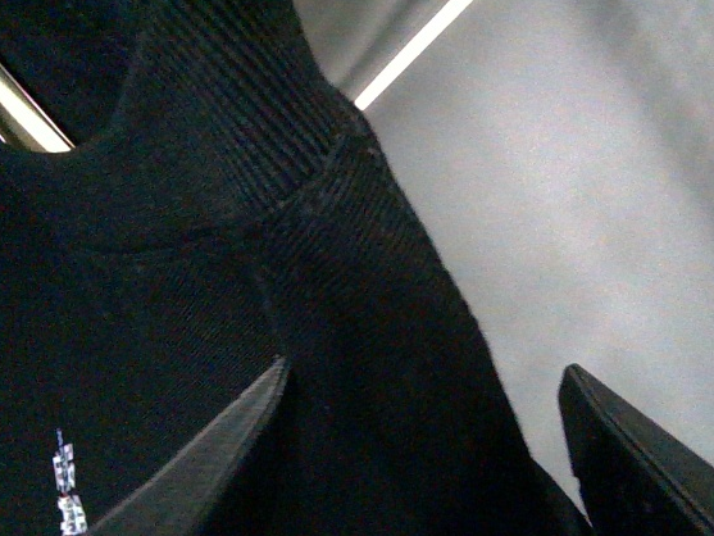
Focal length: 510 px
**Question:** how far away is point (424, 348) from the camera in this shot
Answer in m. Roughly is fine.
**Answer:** 0.08

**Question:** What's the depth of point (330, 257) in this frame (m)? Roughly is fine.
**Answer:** 0.08

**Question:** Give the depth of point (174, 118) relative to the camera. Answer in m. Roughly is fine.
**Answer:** 0.09

